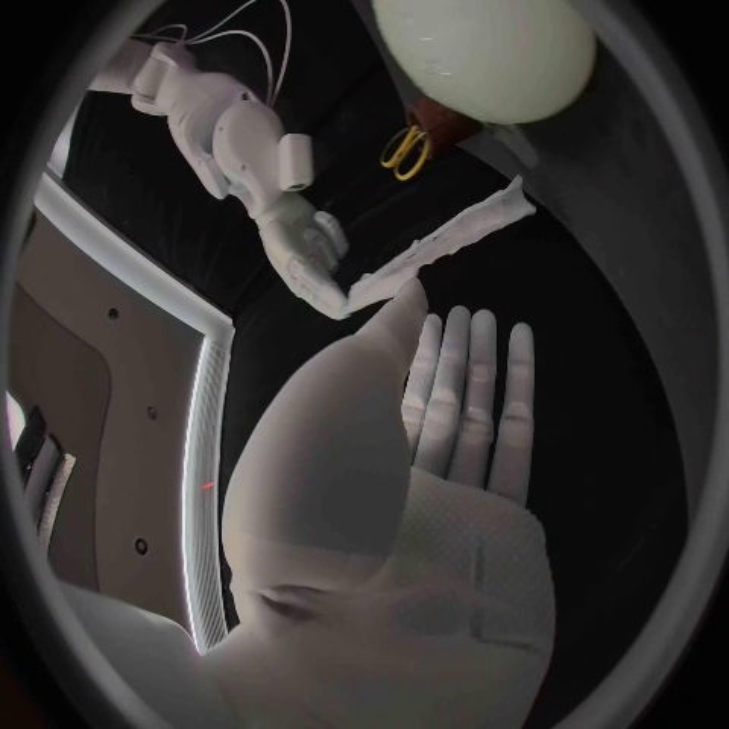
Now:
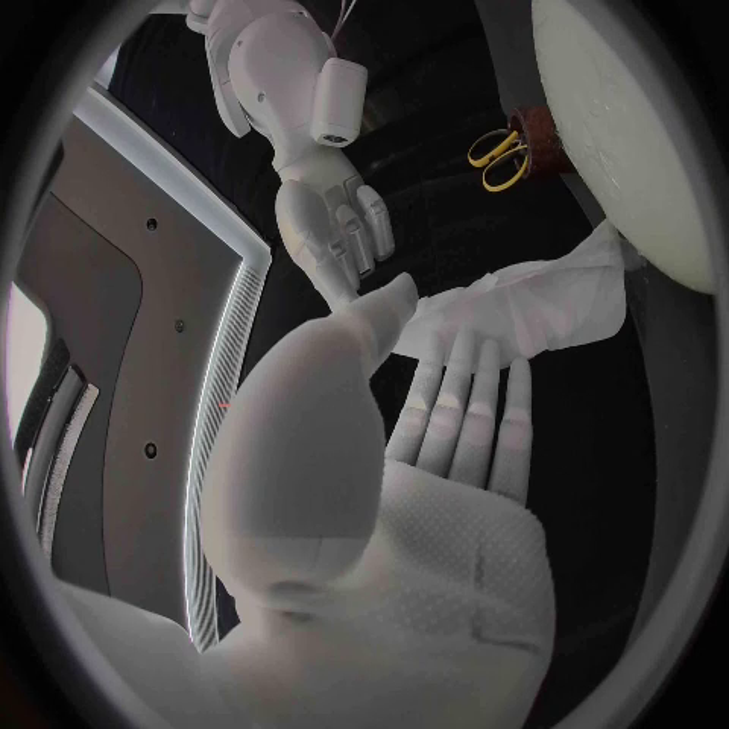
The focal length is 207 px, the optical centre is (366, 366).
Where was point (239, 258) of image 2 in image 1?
[201, 336]
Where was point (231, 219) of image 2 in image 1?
[189, 299]
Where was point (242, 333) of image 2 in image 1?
[215, 409]
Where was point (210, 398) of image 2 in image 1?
[193, 483]
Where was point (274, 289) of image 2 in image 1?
[239, 357]
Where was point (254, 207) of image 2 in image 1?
[209, 281]
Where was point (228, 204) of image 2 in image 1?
[184, 285]
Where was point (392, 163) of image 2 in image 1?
[329, 208]
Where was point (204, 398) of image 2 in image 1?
[187, 484]
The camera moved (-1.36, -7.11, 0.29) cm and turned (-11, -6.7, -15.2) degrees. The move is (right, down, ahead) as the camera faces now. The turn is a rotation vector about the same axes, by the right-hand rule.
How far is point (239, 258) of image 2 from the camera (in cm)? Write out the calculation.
Same point in image 1: (201, 336)
Lens distortion: too large to triangulate
Depth ≈ 118.8 cm
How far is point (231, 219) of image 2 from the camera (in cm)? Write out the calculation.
Same point in image 1: (189, 299)
Lens distortion: too large to triangulate
Depth ≈ 110.0 cm
